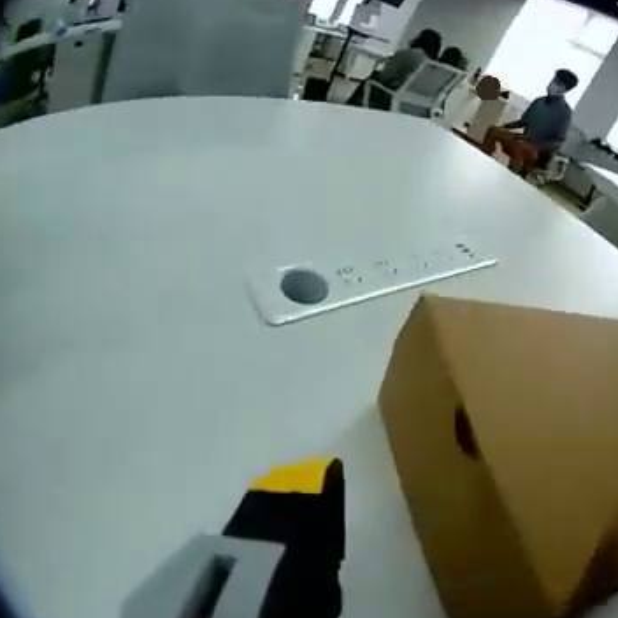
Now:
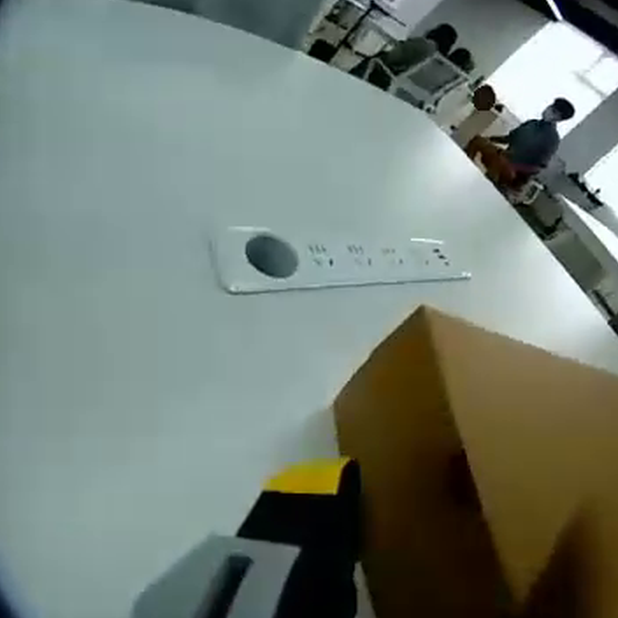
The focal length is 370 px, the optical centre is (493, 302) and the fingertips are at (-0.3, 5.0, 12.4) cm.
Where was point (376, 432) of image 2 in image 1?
[409, 417]
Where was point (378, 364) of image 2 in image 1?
[399, 356]
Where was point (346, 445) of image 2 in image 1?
[391, 429]
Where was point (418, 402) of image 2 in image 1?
[433, 384]
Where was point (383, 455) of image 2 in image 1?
[418, 436]
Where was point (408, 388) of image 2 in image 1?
[423, 372]
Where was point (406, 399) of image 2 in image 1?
[424, 383]
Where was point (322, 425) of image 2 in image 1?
[371, 418]
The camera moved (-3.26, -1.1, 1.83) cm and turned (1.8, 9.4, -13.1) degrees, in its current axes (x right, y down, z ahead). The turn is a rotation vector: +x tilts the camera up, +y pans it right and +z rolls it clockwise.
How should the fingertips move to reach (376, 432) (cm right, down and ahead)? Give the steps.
In image 1: (409, 417)
Lens distortion: large, but it has little effect on this depth
With the camera's turn undone = (409, 417) rotated by (-1.8, -9.4, 13.1) degrees = (314, 406)
Parallax in x = 314 - 376 = -62 px
Pixels from centre = 314 - 493 = -179 px
Depth = (focal length · move right - pixels from centre · move ahead) / parallax = (370 · (-3.26) - (-179) · 1.83) / (-62) = (-1206.2 - (-327.57)) / (-62) = -878.63 / (-62) = 14.2 cm
Right of the camera ≈ -4.9 cm
Down from the camera ≈ 5.4 cm
Offset = (right, down, depth) - fingertips = (-4.9, 5.4, 14.2) - (-0.3, 5.0, 12.4) = (-4.6, 0.4, 1.8) cm
Is that point where the fingertips would close? no
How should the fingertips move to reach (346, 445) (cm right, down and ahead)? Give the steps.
In image 1: (391, 429)
Lens distortion: too large to triangulate
Estimated depth ≈ 16.4 cm
Right of the camera ≈ -7.3 cm
Down from the camera ≈ 7.1 cm
Offset = (right, down, depth) - fingertips = (-7.3, 7.1, 16.4) - (-0.3, 5.0, 12.4) = (-7.0, 2.1, 4.0) cm
Is that point where the fingertips would close? no
